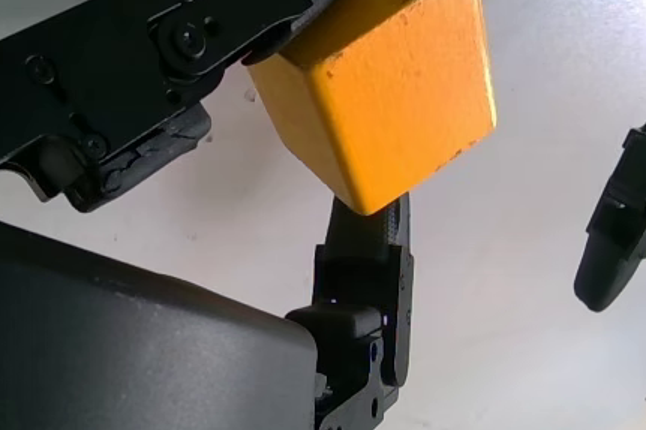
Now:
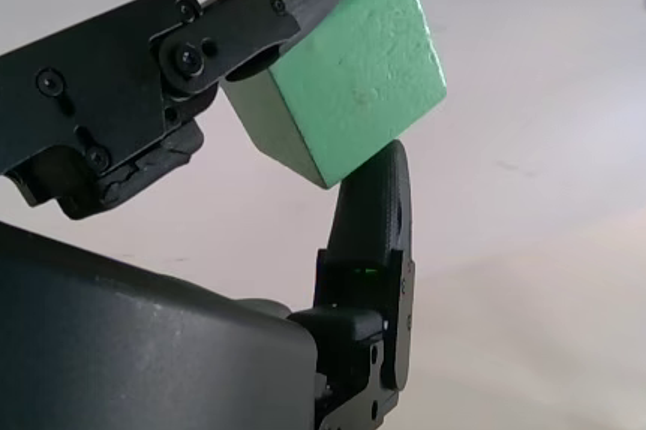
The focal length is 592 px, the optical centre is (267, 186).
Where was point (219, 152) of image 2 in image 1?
hidden
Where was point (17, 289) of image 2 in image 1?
on the gripper
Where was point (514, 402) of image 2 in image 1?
out of view
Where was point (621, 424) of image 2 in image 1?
out of view
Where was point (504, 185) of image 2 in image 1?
out of view
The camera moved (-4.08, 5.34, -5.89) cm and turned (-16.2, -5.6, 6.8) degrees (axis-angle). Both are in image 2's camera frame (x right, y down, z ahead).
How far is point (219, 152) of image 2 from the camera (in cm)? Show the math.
In image 1: hidden, so can't triangulate
Estimated depth ≈ 40.6 cm
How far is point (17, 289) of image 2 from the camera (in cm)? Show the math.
In image 1: it moves with the camera, so can't triangulate
Estimated depth ≈ 5.7 cm
